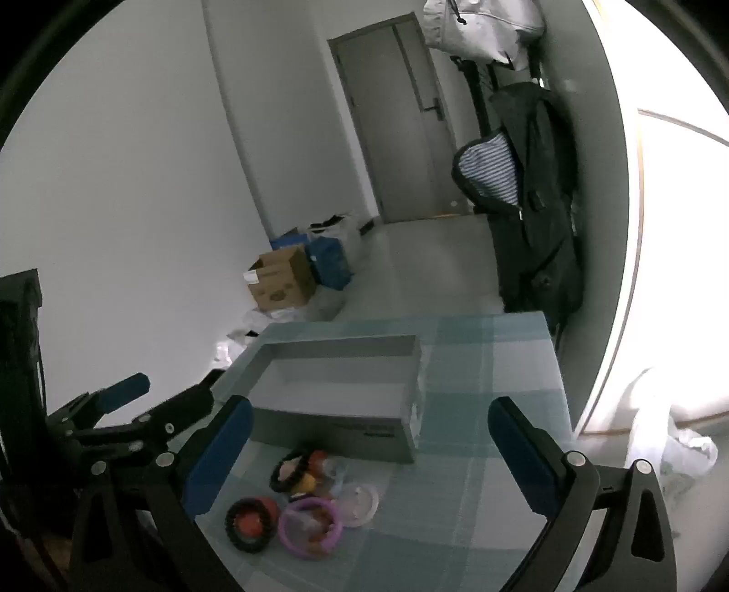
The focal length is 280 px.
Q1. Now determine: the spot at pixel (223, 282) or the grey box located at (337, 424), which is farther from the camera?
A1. The spot at pixel (223, 282)

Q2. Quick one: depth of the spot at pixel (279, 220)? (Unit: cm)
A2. About 149.4 centimeters

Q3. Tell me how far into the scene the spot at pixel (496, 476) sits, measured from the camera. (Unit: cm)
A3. About 17.2 centimeters

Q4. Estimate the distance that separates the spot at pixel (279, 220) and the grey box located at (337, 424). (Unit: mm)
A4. About 1531 millimeters

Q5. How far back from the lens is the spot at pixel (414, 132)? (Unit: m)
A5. About 2.010 meters

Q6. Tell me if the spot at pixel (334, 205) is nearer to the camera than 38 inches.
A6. No

